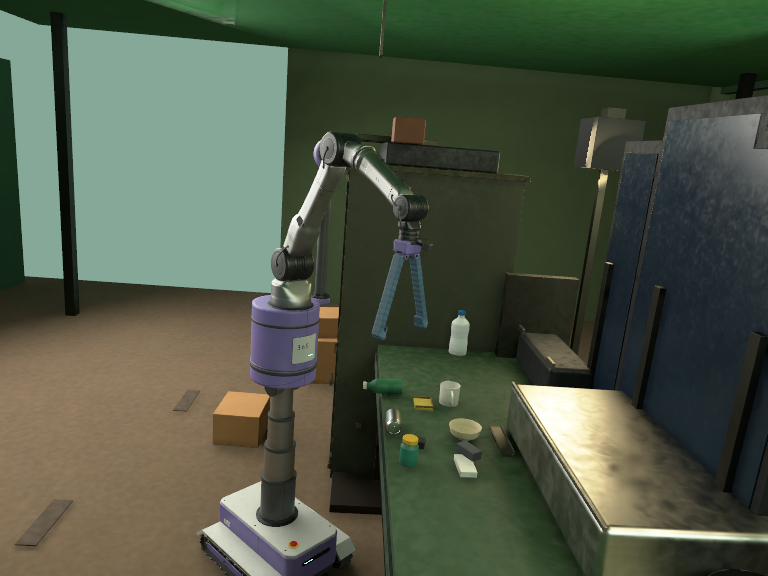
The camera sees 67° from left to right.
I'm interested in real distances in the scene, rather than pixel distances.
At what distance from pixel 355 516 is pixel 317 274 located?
142.4 centimetres

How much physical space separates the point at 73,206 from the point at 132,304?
1.299 m

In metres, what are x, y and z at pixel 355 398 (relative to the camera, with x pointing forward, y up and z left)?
(3.387, -0.648, 0.167)

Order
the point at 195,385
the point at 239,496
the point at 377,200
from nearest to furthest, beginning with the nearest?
the point at 239,496
the point at 377,200
the point at 195,385

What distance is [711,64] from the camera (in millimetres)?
5269

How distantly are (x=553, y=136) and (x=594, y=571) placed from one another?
20.419 ft

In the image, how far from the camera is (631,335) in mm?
2345

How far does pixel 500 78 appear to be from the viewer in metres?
6.794

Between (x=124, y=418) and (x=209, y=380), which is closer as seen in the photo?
(x=124, y=418)

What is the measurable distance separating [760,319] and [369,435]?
2.298 m

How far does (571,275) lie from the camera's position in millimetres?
7393

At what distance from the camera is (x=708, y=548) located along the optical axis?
1.488 metres

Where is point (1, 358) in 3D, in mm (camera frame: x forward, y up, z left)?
(4842, -591, 3208)

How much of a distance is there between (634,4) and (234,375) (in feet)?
13.071

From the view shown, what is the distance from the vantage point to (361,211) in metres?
3.129

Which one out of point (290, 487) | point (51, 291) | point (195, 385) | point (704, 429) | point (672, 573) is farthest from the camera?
point (51, 291)

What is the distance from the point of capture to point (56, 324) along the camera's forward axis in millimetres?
5764

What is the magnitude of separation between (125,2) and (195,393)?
3223 mm

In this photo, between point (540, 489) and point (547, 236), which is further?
point (547, 236)

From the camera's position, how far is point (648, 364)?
2176mm

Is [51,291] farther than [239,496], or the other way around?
[51,291]

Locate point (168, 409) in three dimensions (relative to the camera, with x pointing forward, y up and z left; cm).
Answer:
(419.7, -88.3, 156.6)

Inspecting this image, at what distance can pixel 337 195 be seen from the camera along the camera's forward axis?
704.8cm
